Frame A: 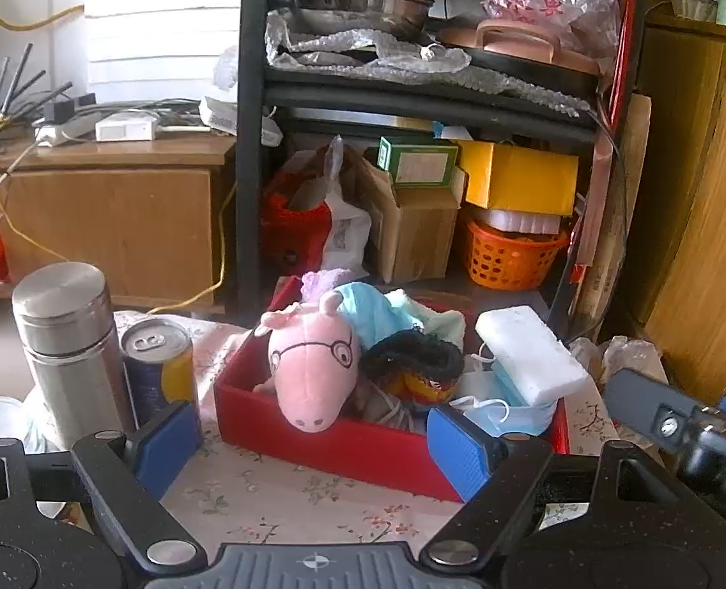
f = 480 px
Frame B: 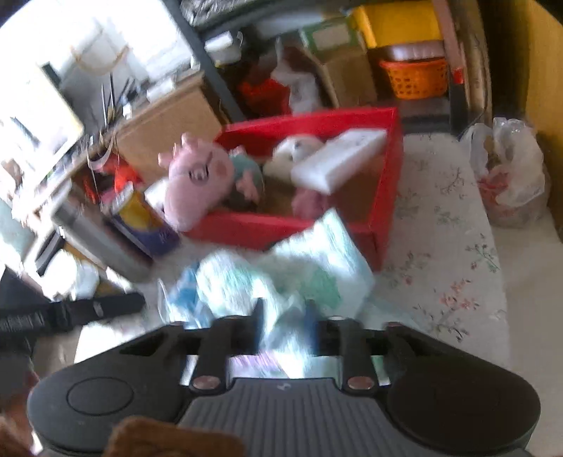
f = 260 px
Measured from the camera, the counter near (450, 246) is 21.8 cm away.
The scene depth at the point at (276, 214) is 32.4 cm.
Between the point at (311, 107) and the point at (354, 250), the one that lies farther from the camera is the point at (311, 107).
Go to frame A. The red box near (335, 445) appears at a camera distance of 35.3 cm.
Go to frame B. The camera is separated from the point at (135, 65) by 78.8 cm.
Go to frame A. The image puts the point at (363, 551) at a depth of 6.1 cm.
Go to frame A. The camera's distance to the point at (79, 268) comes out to 25.5 cm.
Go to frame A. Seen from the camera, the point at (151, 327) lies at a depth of 33.5 cm.
